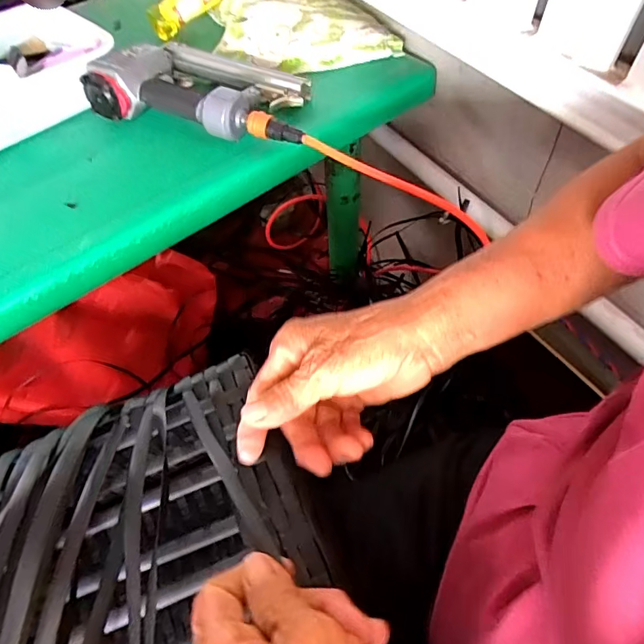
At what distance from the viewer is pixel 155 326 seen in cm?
82.1

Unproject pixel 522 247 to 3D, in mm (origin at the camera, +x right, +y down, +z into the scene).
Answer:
(123, -46, 283)

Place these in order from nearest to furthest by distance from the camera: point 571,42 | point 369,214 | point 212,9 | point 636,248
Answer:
point 636,248 → point 571,42 → point 212,9 → point 369,214

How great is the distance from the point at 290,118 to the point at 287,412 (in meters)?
0.436

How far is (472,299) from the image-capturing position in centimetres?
26.7

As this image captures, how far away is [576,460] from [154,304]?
0.725 meters

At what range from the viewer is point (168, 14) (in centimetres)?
67.3

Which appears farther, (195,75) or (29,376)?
(29,376)

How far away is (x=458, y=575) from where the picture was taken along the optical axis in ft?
1.070

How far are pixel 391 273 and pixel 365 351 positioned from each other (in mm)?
721

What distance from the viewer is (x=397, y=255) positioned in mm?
901

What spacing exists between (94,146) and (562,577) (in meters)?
0.613

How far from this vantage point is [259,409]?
25.8 cm

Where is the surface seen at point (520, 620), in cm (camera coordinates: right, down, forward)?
(11.1, 16.7, 25.9)

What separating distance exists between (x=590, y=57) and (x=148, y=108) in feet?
1.541

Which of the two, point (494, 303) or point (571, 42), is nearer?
point (494, 303)

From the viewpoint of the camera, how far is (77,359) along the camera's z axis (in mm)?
737

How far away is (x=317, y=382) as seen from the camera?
248 mm

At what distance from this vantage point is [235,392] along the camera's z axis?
1.009 ft

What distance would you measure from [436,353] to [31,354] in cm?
74.2

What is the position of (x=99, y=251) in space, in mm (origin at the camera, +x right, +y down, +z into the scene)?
(-224, -71, 465)

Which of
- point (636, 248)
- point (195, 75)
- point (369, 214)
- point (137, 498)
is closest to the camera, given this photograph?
point (636, 248)

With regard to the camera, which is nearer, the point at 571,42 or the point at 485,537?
the point at 485,537
